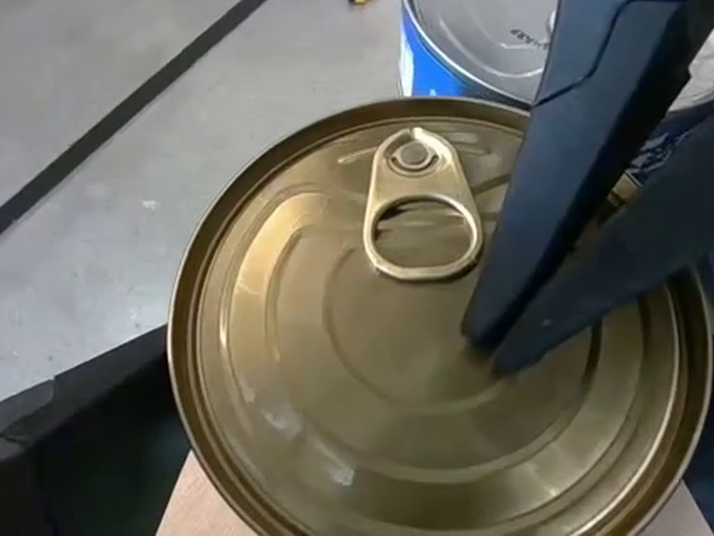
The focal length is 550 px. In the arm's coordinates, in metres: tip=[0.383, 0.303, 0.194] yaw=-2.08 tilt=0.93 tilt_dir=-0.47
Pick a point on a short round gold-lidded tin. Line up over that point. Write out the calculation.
Short round gold-lidded tin: pixel (363, 436)
Going straight down, the gripper lands at: (424, 333)
Gap right in the image: about -0.011 m
Gap up in the image: about -0.023 m
Image right, in the arm's axes = (cos(yaw), sin(yaw)) = (cos(-2.08), sin(-2.08)) = (-0.487, -0.873)
Image up, in the arm's axes = (-sin(yaw), cos(yaw)) = (0.873, -0.487)
Move = gap right * image right + gap up * image up = -0.011 * (-0.487, -0.873) + (-0.023) * (0.873, -0.487) = (-0.015, 0.021) m
Target = tip + move = (0.383, 0.303) + (-0.015, 0.021) = (0.368, 0.324) m
Length of the move = sqrt((-0.015)^2 + 0.021^2) = 0.026 m
Lined up already (within 0.02 m)? 0.026 >= 0.02, so no
